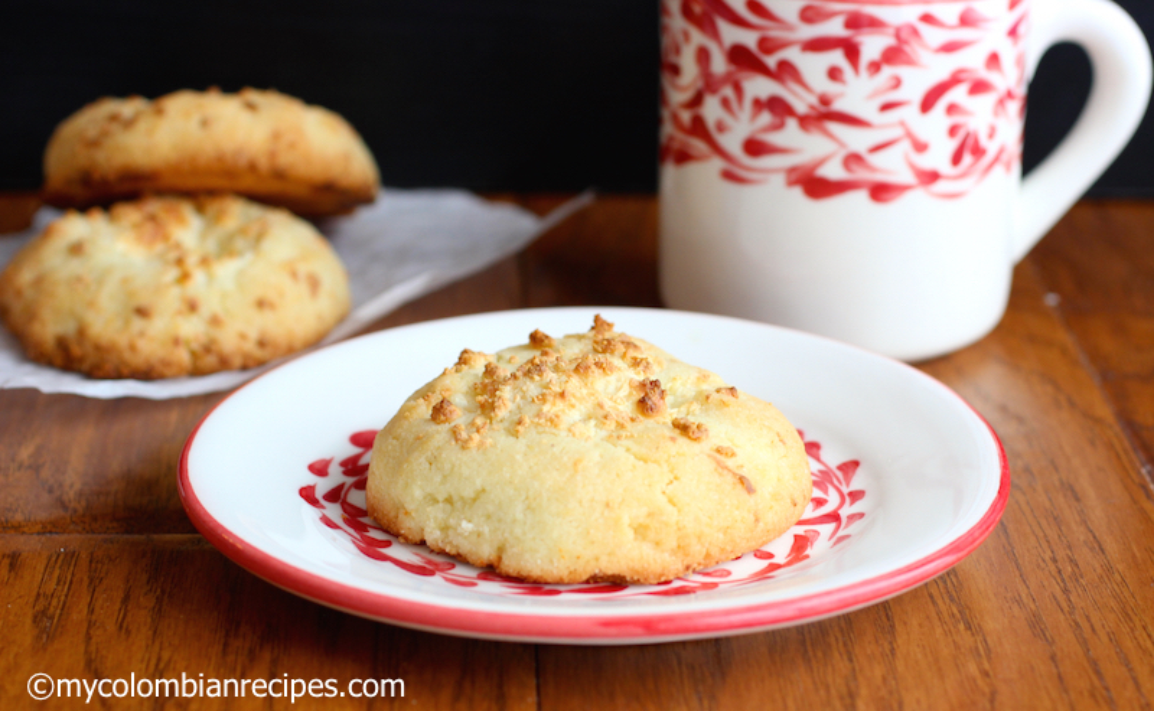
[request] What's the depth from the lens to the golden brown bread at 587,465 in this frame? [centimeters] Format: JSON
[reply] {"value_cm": 31.6}
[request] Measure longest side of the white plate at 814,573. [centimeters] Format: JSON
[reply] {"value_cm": 16.8}
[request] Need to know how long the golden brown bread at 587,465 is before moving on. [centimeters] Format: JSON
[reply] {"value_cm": 8.6}
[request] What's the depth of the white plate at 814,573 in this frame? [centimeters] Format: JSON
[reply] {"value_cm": 31.0}
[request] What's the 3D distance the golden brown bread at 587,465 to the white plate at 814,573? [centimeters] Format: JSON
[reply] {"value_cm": 4.7}
